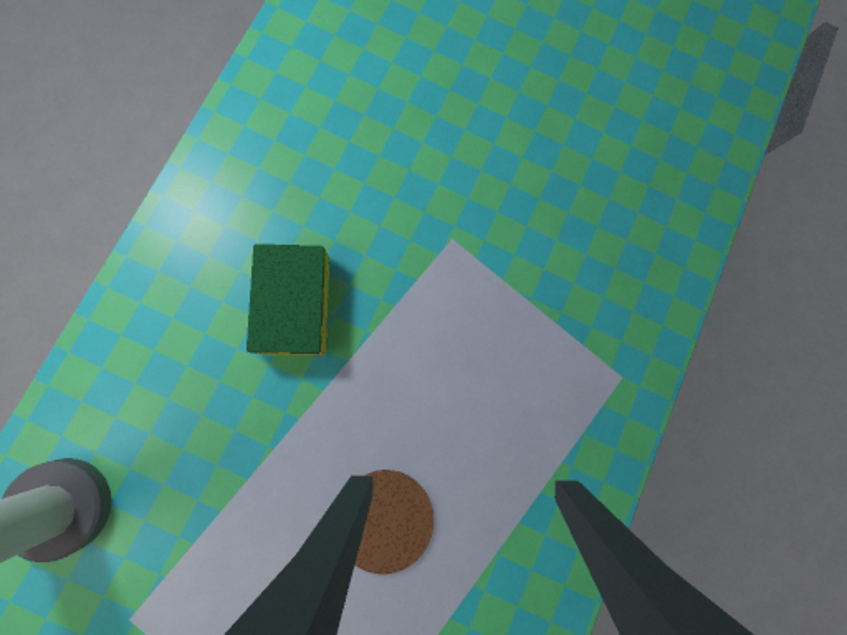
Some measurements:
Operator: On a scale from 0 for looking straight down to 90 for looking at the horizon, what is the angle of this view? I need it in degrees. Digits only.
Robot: 9
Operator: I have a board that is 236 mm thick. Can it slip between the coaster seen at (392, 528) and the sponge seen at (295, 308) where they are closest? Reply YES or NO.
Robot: NO.
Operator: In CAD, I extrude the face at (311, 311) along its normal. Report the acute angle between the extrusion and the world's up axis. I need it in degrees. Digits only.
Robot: 1
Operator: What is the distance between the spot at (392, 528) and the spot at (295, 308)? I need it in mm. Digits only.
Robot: 241
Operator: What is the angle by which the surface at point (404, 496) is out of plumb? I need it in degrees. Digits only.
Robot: 90
